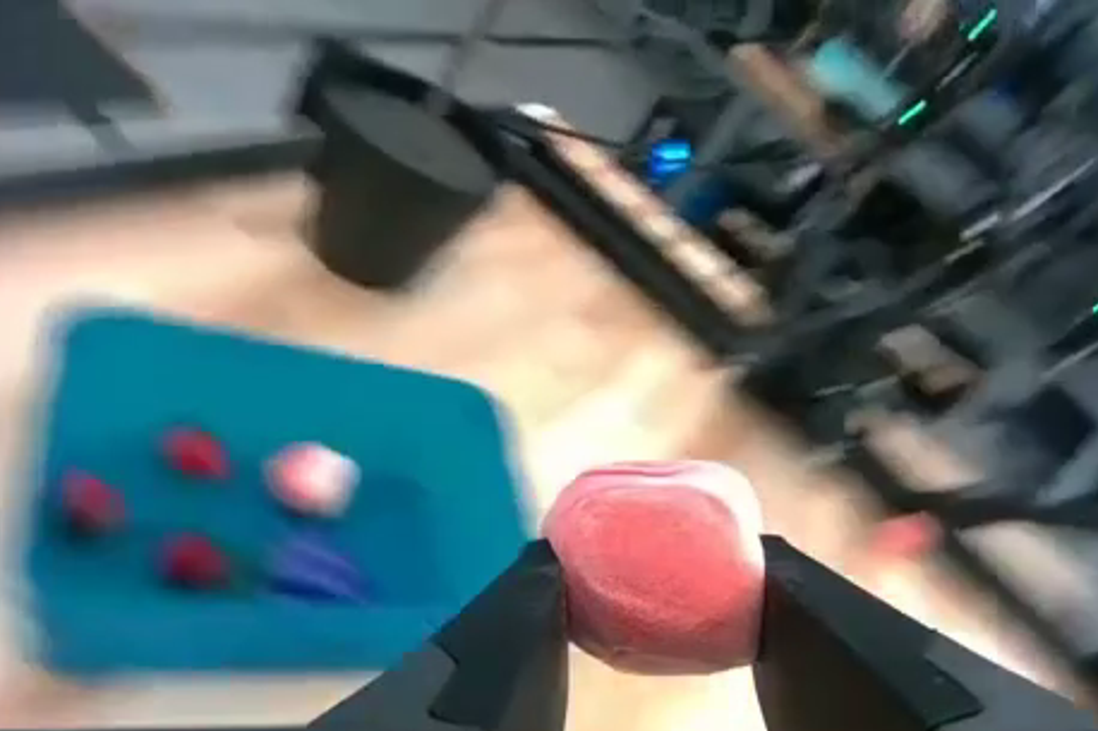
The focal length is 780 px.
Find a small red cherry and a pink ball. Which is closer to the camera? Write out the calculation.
Small red cherry: at (195, 451), depth: about 33.3 cm
Pink ball: at (653, 526), depth: about 9.7 cm
Depths: 9.7 < 33.3
Closer to the camera: pink ball
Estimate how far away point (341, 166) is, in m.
0.437
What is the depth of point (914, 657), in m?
0.070
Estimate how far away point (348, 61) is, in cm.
46.8
